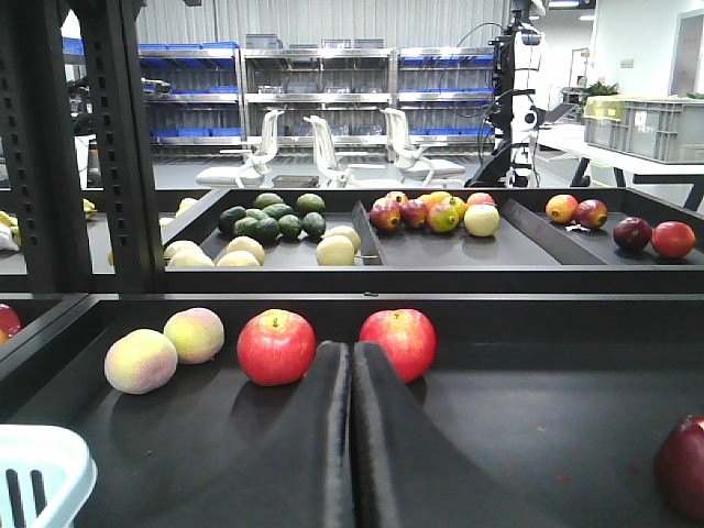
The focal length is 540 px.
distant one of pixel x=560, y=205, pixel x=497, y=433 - pixel x=560, y=205
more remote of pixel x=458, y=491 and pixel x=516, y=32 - pixel x=516, y=32
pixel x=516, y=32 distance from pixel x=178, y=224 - 1.65 meters
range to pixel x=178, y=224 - 1.20 meters
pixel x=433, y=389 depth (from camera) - 0.68 meters
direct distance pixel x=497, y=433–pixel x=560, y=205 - 0.95 meters
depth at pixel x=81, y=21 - 0.72 meters
